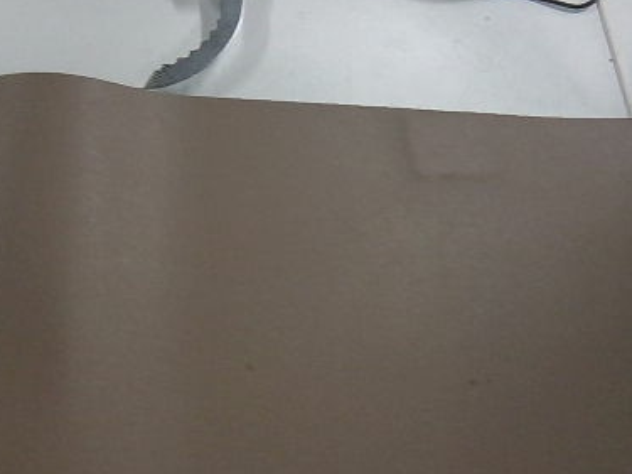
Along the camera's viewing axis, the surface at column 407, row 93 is four hundred ninety-four millimetres out.
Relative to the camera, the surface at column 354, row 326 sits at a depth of three hundred sixteen millimetres.
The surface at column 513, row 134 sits three hundred sixty-eight millimetres from the camera.
